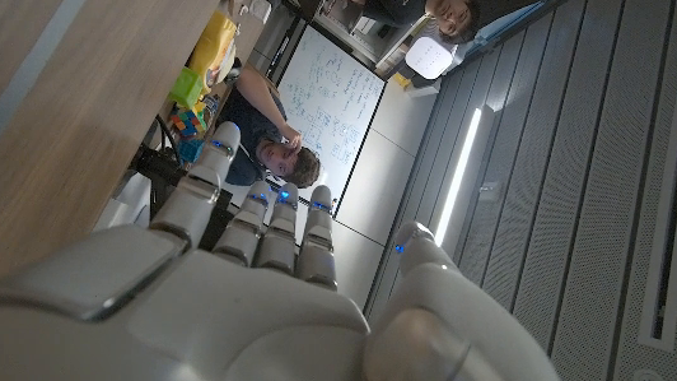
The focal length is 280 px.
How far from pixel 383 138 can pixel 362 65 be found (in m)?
0.621

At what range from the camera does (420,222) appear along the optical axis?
7.494 feet

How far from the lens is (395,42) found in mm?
2154

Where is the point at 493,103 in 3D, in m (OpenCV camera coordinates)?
(1.144, -0.590, 2.162)

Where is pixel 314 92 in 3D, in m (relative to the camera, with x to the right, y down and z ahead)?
(-0.178, -0.666, 2.107)

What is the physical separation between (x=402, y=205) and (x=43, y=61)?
253.3 cm

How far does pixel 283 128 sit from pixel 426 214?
4.711ft

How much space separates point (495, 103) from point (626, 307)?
146.8cm

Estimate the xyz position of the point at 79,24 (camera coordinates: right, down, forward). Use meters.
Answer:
(-0.212, -0.125, 0.228)

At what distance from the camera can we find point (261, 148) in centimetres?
138.8

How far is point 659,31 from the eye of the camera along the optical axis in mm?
1395

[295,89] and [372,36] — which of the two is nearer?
[295,89]

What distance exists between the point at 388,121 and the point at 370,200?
2.298 ft

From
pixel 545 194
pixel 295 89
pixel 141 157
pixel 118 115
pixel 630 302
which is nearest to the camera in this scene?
pixel 118 115

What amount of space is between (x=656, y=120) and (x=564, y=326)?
2.927 ft

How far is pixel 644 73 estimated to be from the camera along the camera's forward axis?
137.2 centimetres

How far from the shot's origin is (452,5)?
55.08 inches

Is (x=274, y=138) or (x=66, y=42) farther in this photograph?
(x=274, y=138)

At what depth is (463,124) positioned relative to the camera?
2352 mm

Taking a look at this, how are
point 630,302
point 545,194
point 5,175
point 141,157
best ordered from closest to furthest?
point 5,175, point 141,157, point 630,302, point 545,194

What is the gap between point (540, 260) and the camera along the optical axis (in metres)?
1.383

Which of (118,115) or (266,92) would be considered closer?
(118,115)

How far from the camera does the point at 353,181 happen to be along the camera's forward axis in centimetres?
246.8
